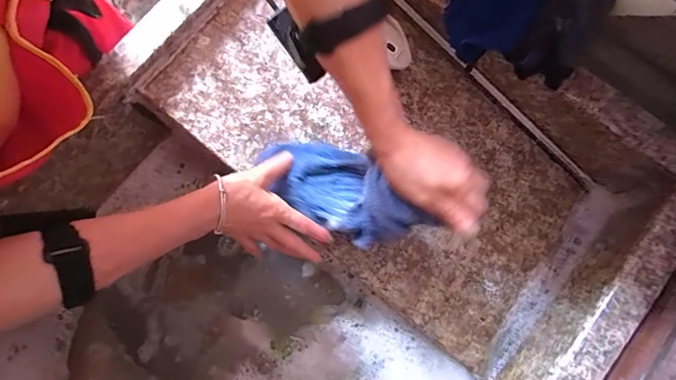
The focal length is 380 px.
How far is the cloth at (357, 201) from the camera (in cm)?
42.6
